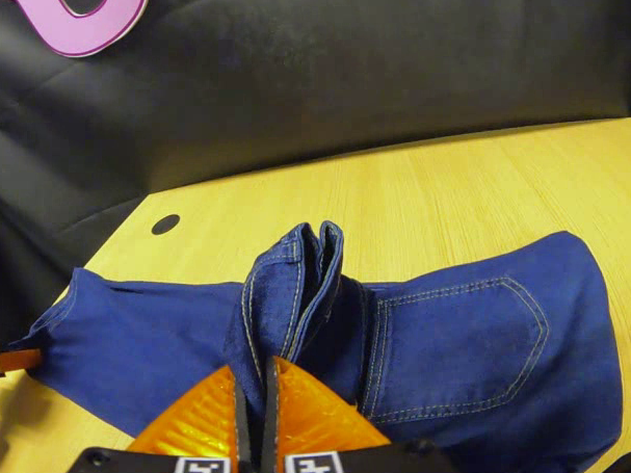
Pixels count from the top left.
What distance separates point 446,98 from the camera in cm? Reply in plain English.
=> From the viewpoint of this photo, point 446,98 is 33.4 centimetres away.
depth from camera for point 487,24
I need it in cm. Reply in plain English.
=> Point 487,24 lies at roughly 25.6 centimetres from the camera.
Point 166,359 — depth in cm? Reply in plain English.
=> The camera depth at point 166,359 is 22.8 centimetres.
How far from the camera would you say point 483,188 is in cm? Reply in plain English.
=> Judging by eye, point 483,188 is 31.7 centimetres from the camera.
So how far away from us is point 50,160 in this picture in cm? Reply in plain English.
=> Judging by eye, point 50,160 is 43.7 centimetres from the camera.
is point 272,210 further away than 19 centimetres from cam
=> yes
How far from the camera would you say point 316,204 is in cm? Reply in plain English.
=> Point 316,204 sits 37.9 centimetres from the camera.
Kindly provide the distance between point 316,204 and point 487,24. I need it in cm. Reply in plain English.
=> The straight-line distance between point 316,204 and point 487,24 is 31.6 centimetres.
